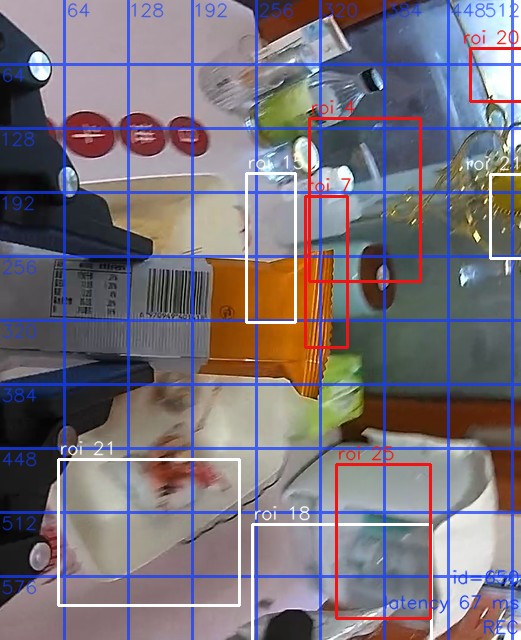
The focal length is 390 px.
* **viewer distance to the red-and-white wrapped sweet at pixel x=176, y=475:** 33.9 centimeters
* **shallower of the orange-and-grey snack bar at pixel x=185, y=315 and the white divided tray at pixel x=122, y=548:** The orange-and-grey snack bar
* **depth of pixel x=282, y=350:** 12.8 centimeters
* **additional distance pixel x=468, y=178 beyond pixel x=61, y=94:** 12.9 centimeters
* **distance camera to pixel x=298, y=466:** 57.0 centimeters
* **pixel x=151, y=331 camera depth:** 11.4 centimeters
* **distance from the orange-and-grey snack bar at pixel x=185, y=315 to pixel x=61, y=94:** 35.4 centimeters
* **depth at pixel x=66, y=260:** 10.6 centimeters
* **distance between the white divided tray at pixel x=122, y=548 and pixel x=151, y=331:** 29.0 centimeters
